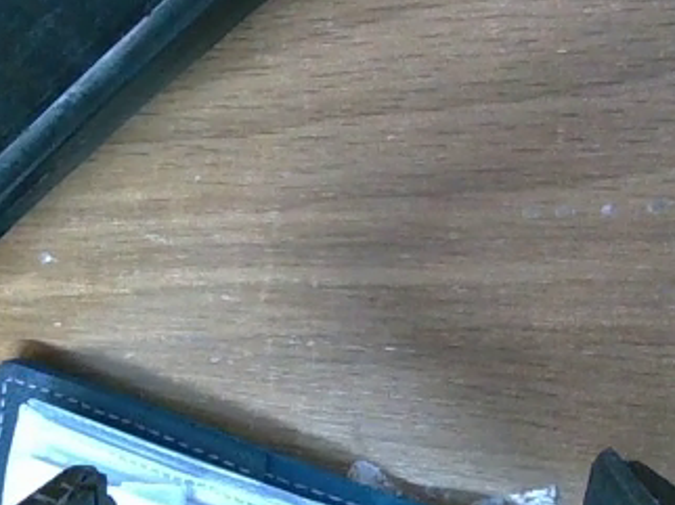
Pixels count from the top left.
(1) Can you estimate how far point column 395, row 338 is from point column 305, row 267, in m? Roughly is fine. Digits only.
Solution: 0.02
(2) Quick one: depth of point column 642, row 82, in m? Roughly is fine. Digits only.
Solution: 0.11
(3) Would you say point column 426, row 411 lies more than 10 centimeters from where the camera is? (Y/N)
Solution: Y
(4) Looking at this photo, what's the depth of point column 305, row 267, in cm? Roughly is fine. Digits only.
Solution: 13
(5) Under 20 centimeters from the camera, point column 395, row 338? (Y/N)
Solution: Y
